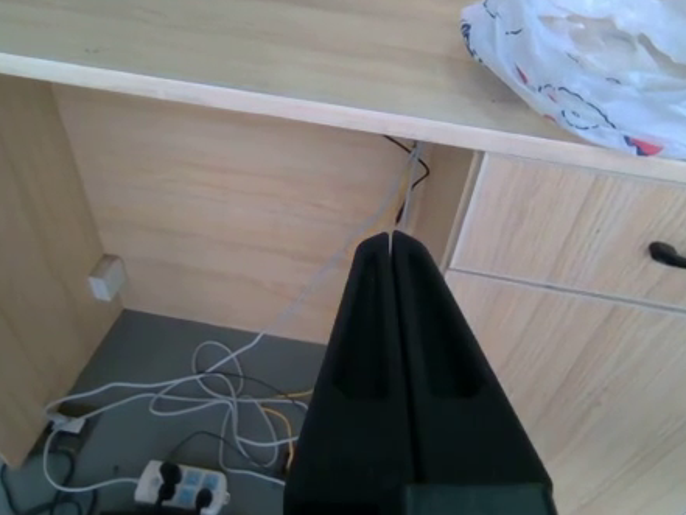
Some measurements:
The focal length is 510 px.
Comparing how far the bag near (x=649, y=58) and the surface at (x=199, y=467) are from the camera, the farther is the surface at (x=199, y=467).
Comparing how far the surface at (x=142, y=501) and the surface at (x=165, y=333) are from the camera, the farther is the surface at (x=165, y=333).
Comparing how far the surface at (x=584, y=472) and the surface at (x=602, y=235) are from the camera, the farther is the surface at (x=584, y=472).
The 3D distance between the surface at (x=165, y=333) and the surface at (x=136, y=506) comes to 42.5 centimetres.
